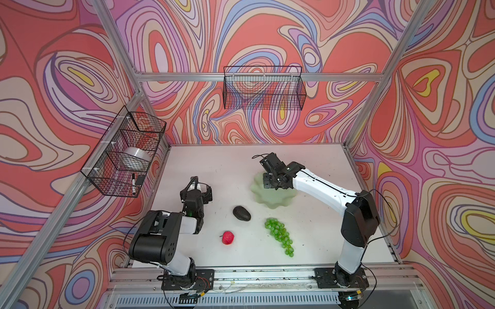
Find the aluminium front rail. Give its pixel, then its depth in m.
(126, 278), 0.759 m
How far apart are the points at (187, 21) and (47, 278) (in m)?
0.983
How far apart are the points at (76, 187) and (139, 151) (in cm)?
22.7
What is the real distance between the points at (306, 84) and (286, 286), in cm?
93.9
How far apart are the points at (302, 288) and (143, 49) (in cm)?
120.6
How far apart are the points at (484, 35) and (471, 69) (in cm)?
8.9
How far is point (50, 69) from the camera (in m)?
0.531
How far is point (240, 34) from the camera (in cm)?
81.1
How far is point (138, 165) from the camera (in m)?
0.744
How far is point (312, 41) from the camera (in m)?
0.838
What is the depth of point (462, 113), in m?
0.596
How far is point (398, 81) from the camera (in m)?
0.854
